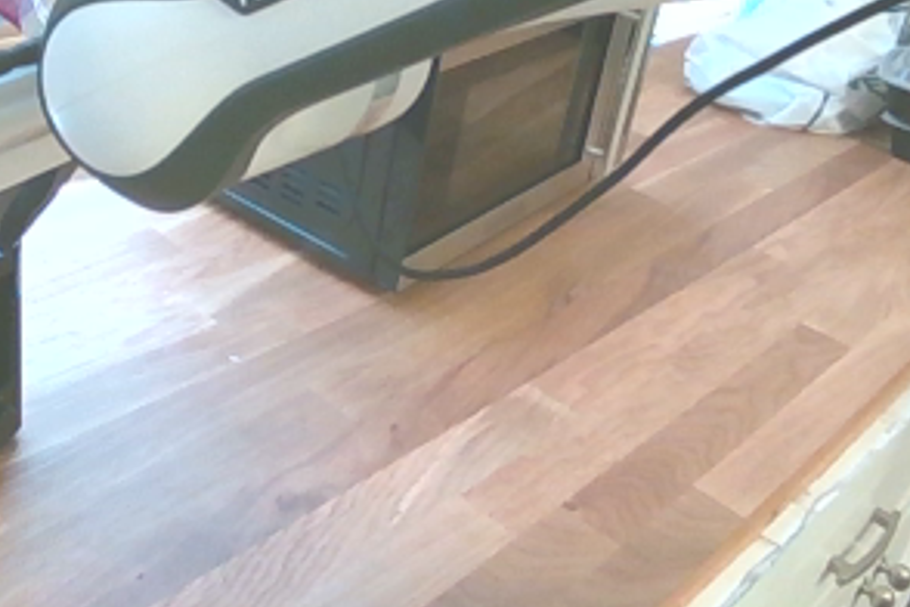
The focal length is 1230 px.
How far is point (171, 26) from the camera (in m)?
0.425
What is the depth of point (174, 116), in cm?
43.1
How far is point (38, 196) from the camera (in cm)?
69.4
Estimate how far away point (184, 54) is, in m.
0.424
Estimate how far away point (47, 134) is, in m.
0.611
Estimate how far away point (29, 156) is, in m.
0.615
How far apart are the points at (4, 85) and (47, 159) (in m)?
0.079
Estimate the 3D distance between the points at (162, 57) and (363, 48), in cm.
7.6
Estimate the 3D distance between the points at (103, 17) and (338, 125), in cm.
11.2
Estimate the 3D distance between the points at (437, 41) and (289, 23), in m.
0.052
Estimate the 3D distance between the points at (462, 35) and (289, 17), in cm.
6.0
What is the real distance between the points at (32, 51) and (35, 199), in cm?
15.4
